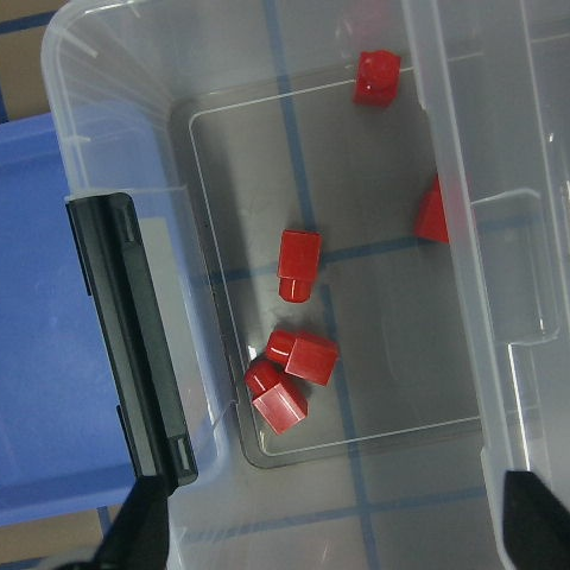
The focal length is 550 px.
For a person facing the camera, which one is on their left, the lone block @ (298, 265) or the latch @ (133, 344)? the lone block
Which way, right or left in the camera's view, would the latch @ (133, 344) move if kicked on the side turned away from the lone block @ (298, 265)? right
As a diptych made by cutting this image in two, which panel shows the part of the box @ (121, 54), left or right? left
